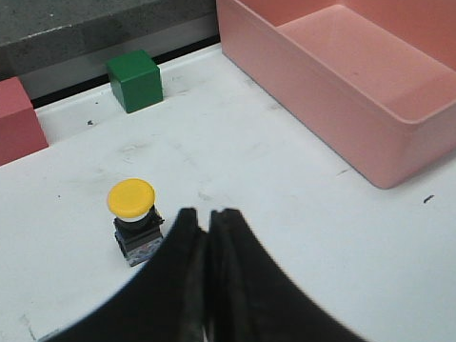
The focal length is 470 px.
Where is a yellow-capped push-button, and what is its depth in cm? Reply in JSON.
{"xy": [130, 200], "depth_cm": 37.0}
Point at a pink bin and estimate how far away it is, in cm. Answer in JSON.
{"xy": [392, 59], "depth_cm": 61.7}
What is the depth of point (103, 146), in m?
0.52
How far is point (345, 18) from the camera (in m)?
0.69
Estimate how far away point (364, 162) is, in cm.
46.2
